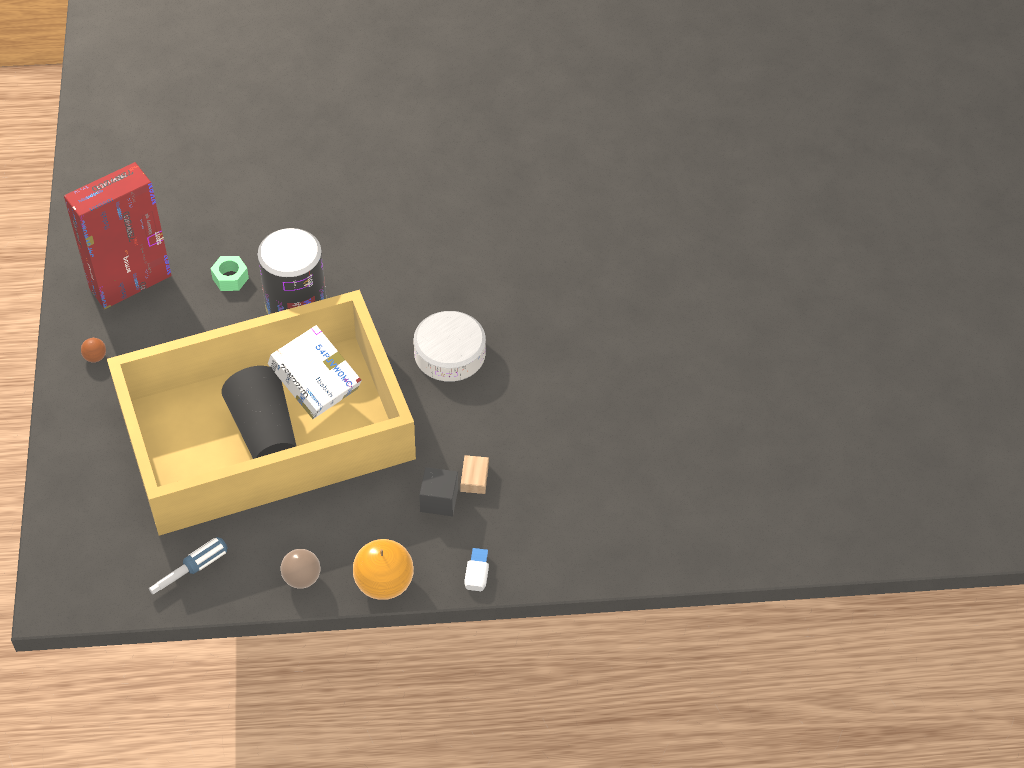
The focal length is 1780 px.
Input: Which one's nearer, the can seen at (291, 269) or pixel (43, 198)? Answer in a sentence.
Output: Between the can seen at (291, 269) and pixel (43, 198), the one that comes first in depth is the can seen at (291, 269).
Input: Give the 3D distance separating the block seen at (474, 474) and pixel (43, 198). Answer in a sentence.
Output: Measured in 3D, the distance from the block seen at (474, 474) to pixel (43, 198) is 1.50 m.
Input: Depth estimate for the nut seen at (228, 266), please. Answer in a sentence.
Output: The depth of the nut seen at (228, 266) is 2.18 m.
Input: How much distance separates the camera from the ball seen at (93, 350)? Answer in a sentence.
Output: The ball seen at (93, 350) lies at roughly 2.08 m from the camera.
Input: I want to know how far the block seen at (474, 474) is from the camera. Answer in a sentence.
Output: Measured from the camera, the block seen at (474, 474) is 2.00 m away.
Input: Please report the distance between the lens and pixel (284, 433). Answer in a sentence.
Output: The distance from the camera to pixel (284, 433) is 1.98 m.
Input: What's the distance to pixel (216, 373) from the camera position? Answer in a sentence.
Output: The estimated depth of pixel (216, 373) from the camera is 2.09 m.
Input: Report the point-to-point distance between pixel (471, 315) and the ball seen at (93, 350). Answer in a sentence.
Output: The distance of pixel (471, 315) from the ball seen at (93, 350) is about 0.45 m.
